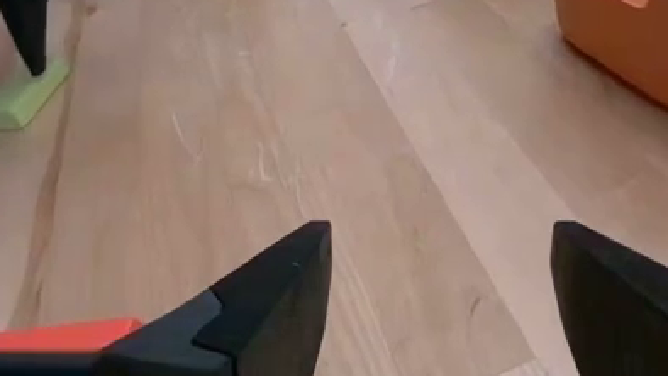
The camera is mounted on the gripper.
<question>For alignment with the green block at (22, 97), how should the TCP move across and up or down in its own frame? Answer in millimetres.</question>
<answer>You'd move 246 mm left and 37 mm down.</answer>
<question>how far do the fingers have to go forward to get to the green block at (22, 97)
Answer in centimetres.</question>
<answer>Around 24.2 cm forward.</answer>
